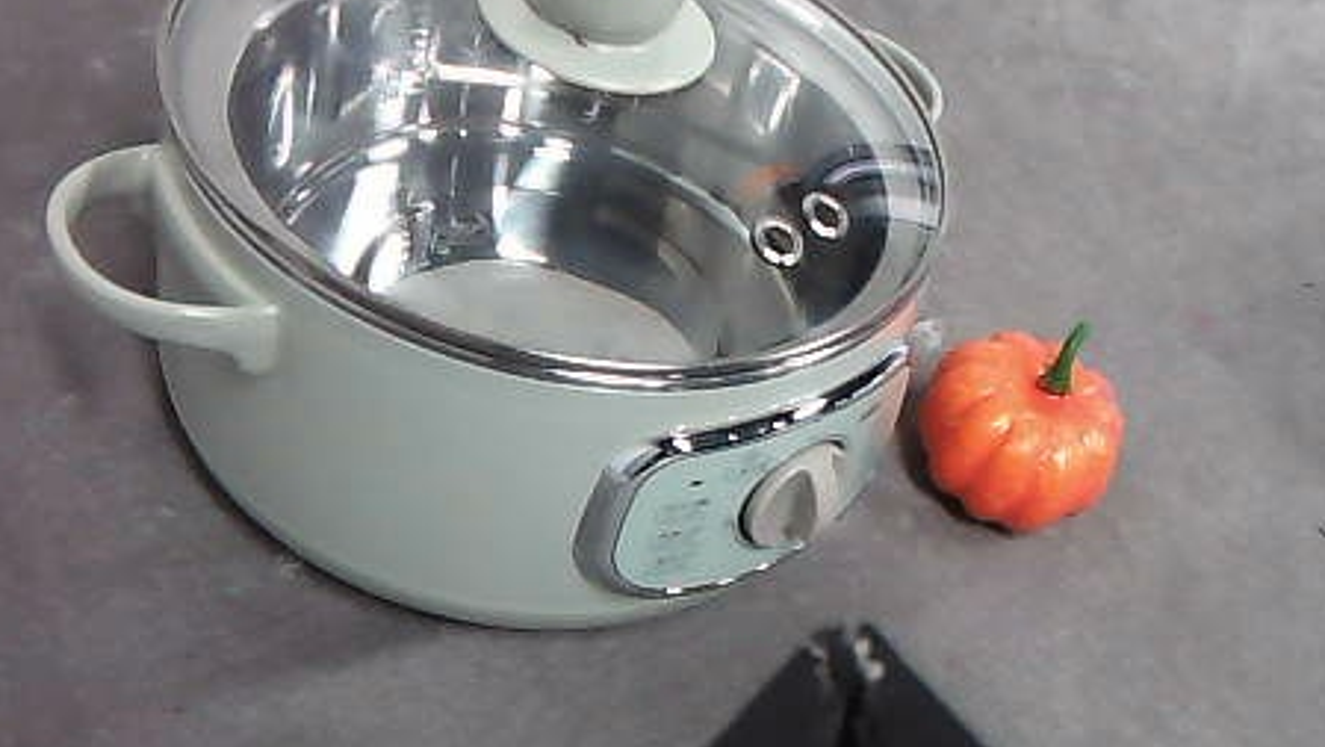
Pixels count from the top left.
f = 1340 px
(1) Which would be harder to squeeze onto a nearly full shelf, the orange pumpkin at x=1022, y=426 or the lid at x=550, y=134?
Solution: The lid
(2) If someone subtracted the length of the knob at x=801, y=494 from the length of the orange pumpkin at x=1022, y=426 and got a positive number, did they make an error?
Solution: No
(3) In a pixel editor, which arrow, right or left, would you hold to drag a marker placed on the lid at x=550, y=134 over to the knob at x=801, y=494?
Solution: Right
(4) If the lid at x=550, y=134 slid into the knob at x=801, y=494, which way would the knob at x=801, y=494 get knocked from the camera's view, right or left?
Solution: Right
